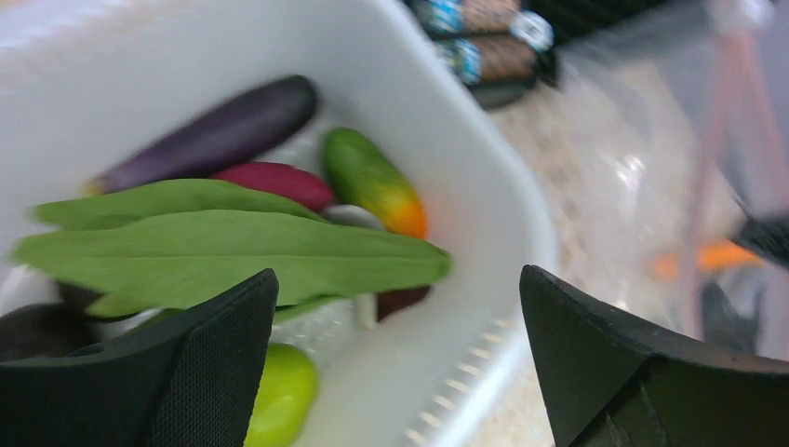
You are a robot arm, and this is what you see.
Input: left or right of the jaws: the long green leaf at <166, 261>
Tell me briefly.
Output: From what I can see, left.
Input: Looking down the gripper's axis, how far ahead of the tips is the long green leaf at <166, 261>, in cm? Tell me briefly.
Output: Still 5.8 cm.
